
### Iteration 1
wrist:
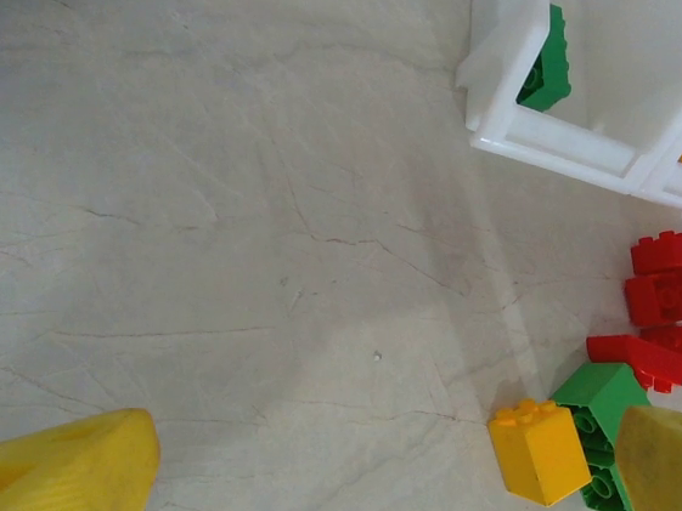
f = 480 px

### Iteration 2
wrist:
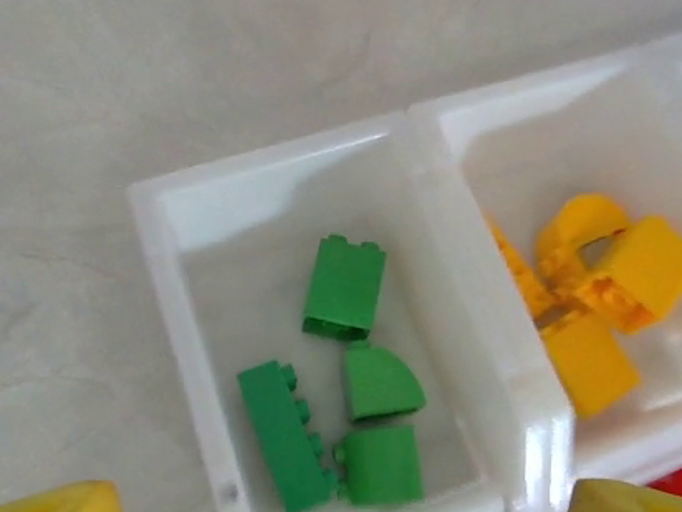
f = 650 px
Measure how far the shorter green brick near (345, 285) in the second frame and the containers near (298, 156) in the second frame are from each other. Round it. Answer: The actual distance between the shorter green brick near (345, 285) in the second frame and the containers near (298, 156) in the second frame is close to 6 cm.
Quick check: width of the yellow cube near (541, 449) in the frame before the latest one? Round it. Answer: Measured across, the yellow cube near (541, 449) in the frame before the latest one comes to 4 cm.
